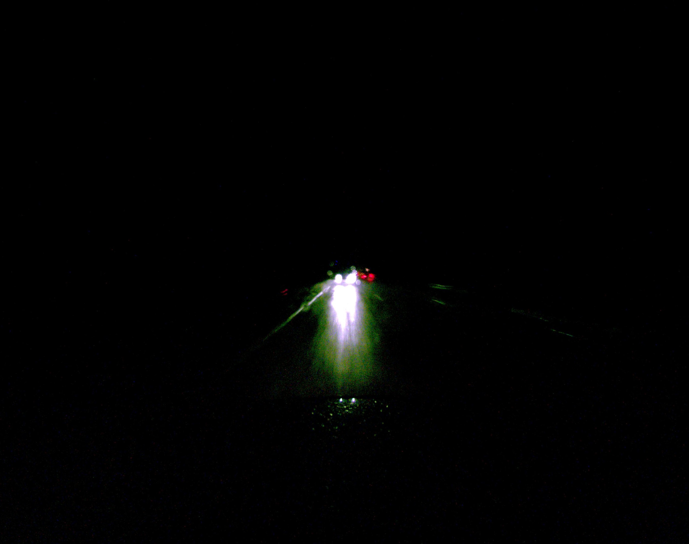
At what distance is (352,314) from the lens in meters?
9.67

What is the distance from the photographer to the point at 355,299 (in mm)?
14954

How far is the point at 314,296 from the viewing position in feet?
49.9

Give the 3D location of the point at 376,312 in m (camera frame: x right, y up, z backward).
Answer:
(1.28, -1.55, -9.98)

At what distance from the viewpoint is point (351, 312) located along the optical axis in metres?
9.83

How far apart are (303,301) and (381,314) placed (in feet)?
14.1

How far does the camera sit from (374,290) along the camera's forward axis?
21.3 metres

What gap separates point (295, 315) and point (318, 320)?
1.12m

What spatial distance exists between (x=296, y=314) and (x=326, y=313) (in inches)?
50.0

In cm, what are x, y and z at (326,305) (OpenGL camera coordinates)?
(-98, -157, -1246)

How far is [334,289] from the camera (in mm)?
23596

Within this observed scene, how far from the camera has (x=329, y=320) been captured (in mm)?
8586

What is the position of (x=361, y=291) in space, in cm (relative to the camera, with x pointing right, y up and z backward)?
(130, -145, -2066)

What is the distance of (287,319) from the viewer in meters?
8.31

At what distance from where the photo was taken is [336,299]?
15.2 metres
